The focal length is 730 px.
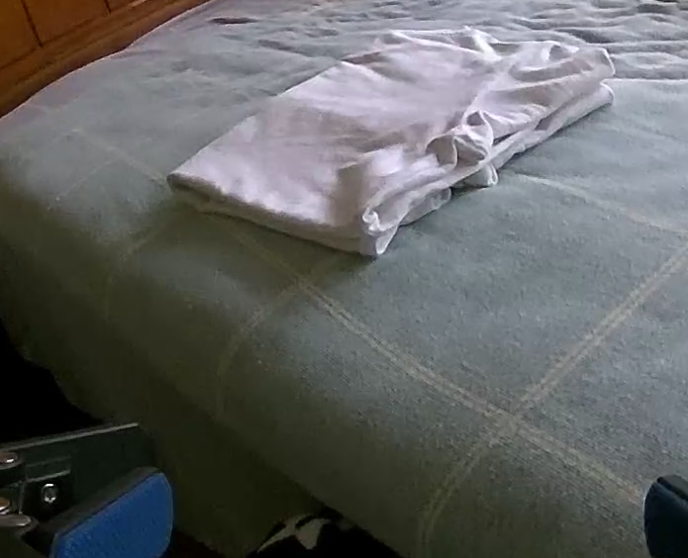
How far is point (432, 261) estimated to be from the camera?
388 millimetres

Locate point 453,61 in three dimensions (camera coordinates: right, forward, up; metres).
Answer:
(0.082, 0.543, 0.167)

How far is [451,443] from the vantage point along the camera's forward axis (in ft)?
0.96

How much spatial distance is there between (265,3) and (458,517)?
932 millimetres

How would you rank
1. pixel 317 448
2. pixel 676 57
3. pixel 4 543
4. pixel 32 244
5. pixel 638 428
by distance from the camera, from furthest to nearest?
pixel 32 244, pixel 676 57, pixel 317 448, pixel 638 428, pixel 4 543

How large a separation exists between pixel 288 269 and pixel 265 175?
0.09 metres

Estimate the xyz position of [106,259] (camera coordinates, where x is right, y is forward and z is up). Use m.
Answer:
(-0.174, 0.520, 0.015)

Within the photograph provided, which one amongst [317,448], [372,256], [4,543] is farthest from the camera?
[372,256]

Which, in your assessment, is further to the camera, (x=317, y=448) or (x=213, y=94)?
(x=213, y=94)

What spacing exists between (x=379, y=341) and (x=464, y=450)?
0.264ft

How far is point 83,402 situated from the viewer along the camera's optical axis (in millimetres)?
758

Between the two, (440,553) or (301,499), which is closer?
(440,553)

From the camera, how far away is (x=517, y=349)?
31.9cm

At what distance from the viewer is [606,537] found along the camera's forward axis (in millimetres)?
237

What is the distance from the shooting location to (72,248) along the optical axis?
22.17 inches

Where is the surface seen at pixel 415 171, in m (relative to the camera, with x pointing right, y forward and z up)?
(0.039, 0.405, 0.060)

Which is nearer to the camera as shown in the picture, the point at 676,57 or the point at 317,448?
the point at 317,448

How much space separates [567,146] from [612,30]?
0.25 m

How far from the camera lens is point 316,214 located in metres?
0.43

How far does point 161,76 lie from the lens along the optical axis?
2.755 ft

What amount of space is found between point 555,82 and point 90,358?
1.438 ft

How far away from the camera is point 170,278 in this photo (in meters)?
0.46

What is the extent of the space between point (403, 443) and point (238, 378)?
0.380ft
